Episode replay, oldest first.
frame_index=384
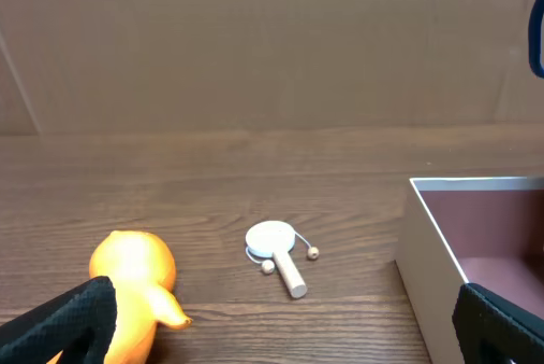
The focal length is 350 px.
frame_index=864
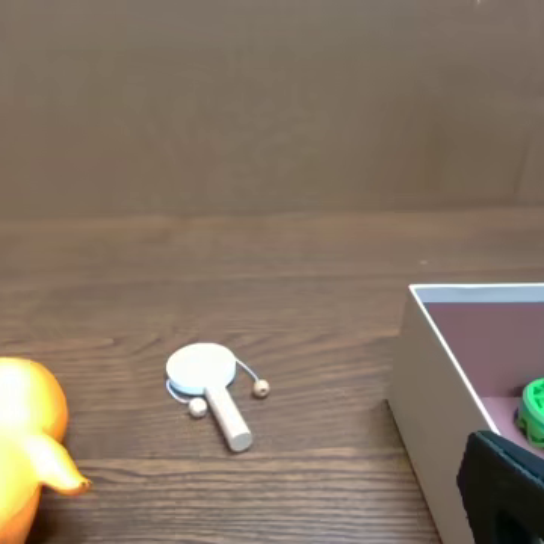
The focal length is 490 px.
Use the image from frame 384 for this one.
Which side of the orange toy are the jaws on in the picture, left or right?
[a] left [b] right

[b] right

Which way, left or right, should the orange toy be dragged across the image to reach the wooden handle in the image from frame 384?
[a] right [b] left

[a] right

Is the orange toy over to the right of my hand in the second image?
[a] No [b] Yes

[a] No

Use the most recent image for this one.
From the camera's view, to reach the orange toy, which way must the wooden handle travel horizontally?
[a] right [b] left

[b] left

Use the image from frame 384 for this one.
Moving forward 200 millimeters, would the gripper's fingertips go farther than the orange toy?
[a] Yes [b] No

[a] Yes

